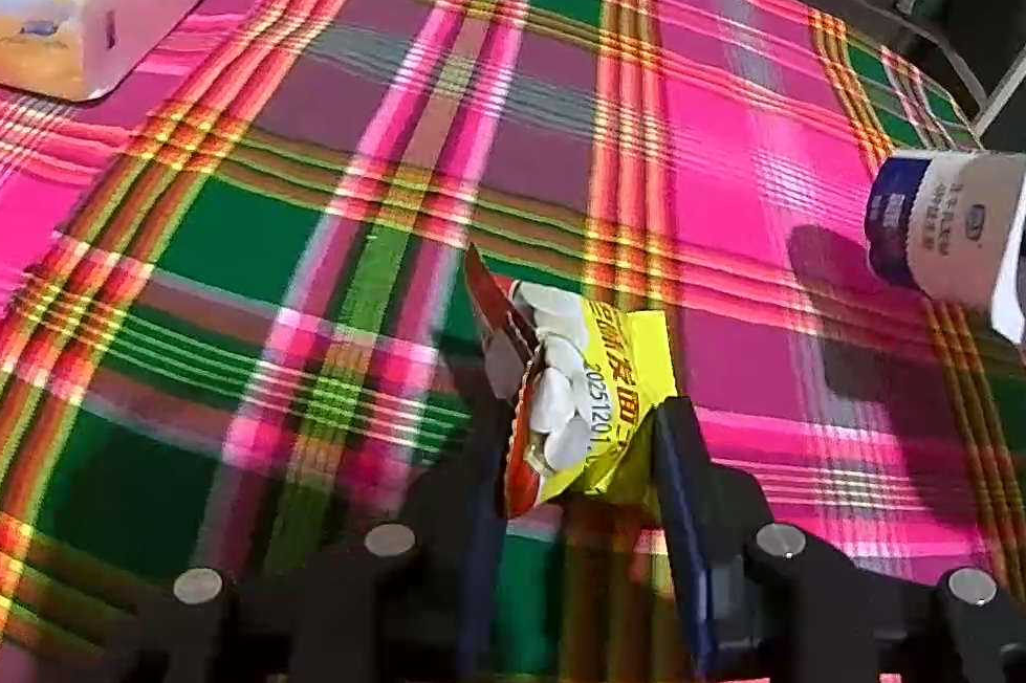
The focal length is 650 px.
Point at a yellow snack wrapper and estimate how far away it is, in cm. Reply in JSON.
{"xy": [581, 369], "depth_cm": 11.4}
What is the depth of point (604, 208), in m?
0.208
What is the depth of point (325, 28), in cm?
22.3
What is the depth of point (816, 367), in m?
0.192
